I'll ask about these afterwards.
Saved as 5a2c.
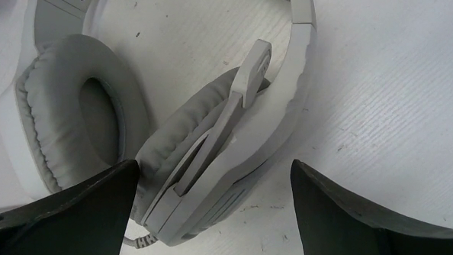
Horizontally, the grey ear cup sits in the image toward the left.
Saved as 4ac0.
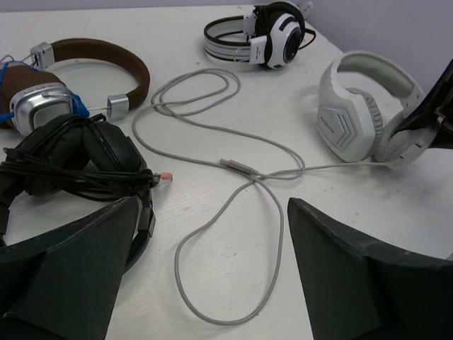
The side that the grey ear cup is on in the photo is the right.
